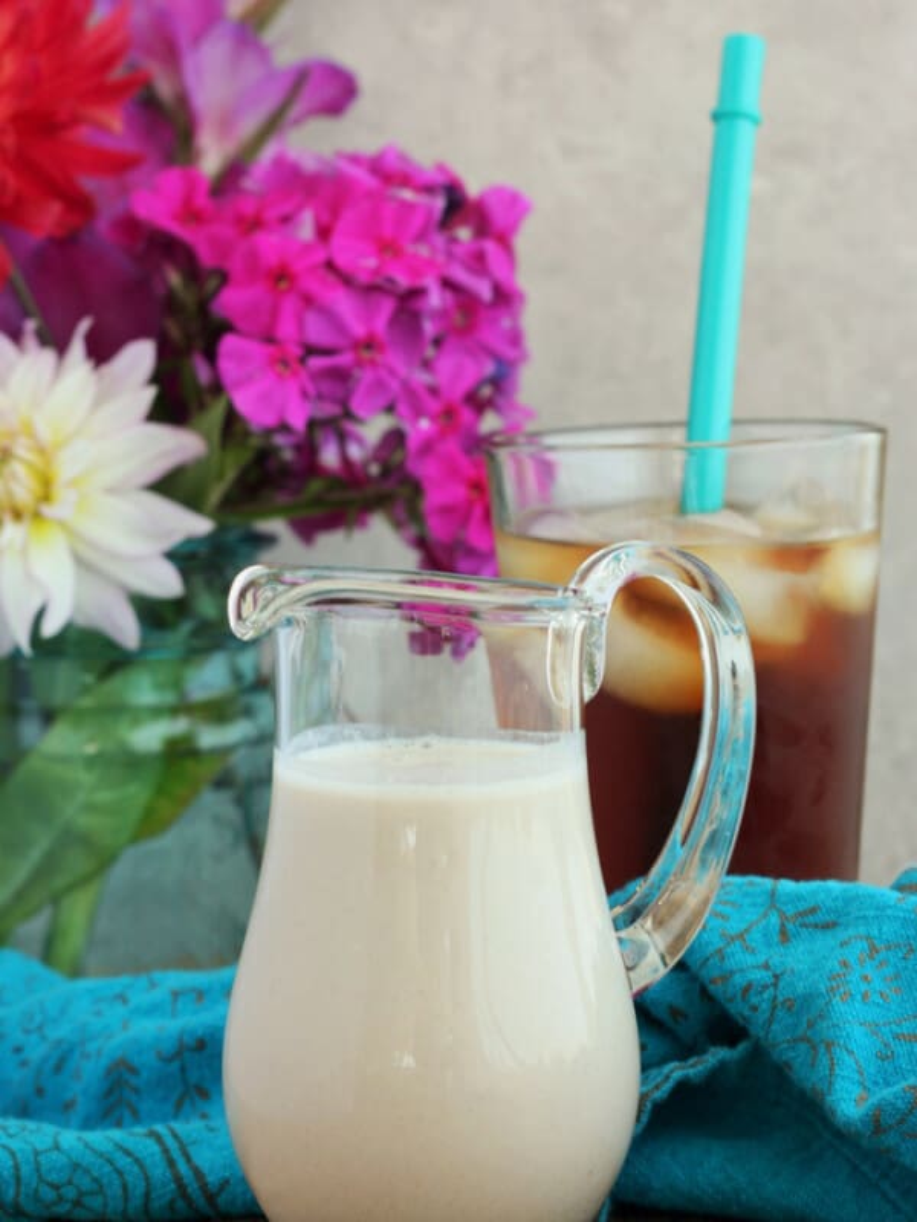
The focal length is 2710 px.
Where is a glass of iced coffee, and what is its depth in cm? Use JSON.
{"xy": [654, 640], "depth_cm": 57.3}
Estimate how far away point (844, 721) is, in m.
0.588
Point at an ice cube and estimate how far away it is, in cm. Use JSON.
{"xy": [764, 593], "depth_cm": 57.2}
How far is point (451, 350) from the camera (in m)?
0.639
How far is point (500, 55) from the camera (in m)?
0.783
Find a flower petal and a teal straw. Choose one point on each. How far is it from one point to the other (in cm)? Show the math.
Flower petal: pixel (133, 523), depth ≈ 61.1 cm
Teal straw: pixel (723, 272), depth ≈ 60.0 cm
Gap in the image plane ≈ 14.3 cm
Depth gap = 61.1 − 60.0 = 1.1 cm
Total distance = √(gap in the image plane² + depth gap²) = √(14.3² + 1.1²) = 14.3 cm
